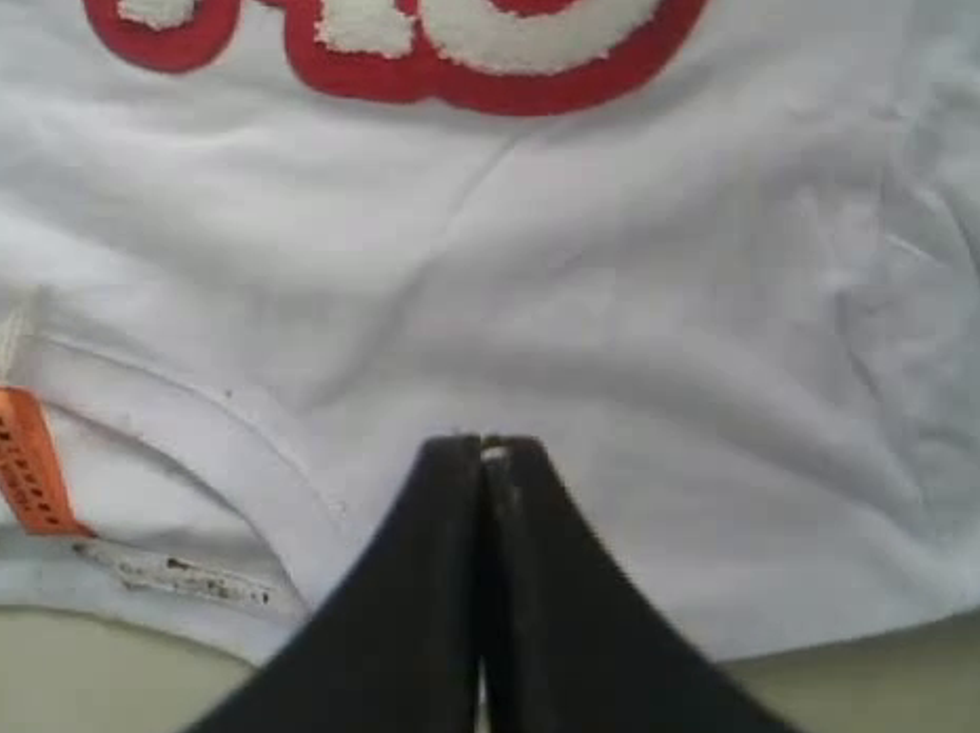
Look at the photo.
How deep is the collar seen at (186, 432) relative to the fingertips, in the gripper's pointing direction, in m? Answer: 0.140m
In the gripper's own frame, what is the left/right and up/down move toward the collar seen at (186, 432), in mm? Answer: 79mm to the left, then 74mm down
